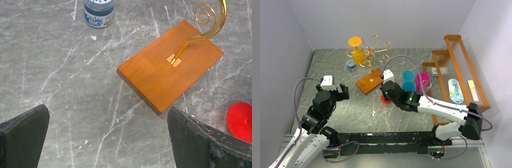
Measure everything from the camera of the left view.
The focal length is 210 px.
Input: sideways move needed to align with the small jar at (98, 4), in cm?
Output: Left: 3.1 cm.
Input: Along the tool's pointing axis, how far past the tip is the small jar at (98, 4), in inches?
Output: 11.6 in.
